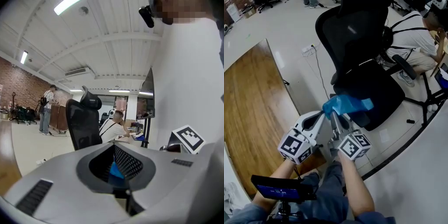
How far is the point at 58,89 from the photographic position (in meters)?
3.744

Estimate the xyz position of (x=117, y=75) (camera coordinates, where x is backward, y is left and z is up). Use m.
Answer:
(-2.766, -0.268, 1.647)

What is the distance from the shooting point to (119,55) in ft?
5.549

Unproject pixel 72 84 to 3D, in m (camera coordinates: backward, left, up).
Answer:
(-3.750, 2.562, 1.774)

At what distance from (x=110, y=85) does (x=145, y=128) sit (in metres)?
3.237

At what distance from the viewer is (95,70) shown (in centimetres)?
258.9

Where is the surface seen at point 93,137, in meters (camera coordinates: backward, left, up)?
(-0.602, 0.178, -0.243)

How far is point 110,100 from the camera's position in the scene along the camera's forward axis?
465.5 cm

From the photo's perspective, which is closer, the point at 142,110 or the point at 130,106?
the point at 142,110

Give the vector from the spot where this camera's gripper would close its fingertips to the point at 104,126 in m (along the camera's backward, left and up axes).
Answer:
(-1.126, 0.145, -0.222)

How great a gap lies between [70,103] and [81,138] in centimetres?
24.9

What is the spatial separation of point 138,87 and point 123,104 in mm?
1401

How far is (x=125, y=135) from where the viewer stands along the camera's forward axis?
50.50 inches

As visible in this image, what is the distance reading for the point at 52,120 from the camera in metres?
2.119

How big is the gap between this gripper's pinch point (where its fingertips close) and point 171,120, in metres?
1.079

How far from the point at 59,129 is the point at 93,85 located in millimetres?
3319

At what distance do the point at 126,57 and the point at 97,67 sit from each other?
1.232 metres

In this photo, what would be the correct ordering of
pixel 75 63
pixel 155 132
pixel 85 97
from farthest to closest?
pixel 75 63 → pixel 155 132 → pixel 85 97

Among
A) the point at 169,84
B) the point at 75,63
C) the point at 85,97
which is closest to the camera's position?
the point at 85,97

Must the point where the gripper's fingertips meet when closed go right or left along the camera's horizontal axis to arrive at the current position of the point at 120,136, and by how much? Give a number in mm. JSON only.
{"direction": "right", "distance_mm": 155}

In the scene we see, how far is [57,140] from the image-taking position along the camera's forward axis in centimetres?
155.5

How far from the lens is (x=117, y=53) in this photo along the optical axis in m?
1.637

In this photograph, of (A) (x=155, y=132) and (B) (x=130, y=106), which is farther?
(B) (x=130, y=106)

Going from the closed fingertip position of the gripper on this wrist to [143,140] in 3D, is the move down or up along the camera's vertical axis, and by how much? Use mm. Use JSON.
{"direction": "down", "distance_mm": 458}

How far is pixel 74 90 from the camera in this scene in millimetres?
4208

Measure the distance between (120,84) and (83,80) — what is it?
207.8cm

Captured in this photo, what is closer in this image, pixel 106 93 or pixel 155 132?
pixel 155 132
